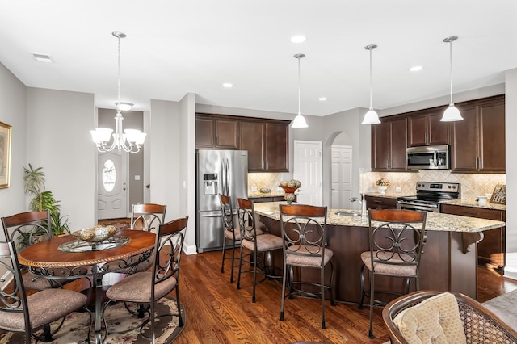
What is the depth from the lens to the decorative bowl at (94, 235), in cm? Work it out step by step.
Edges: (77, 238), (117, 229)
True size across the view ≈ 34.3 cm
Size in the image = √((117 - 77)² + (238 - 229)²) = 41 px
Focal length ≈ 290 px
Distance from the camera = focal length × true size / size in the image = 290 × 34.3 / 41 = 242.6 cm
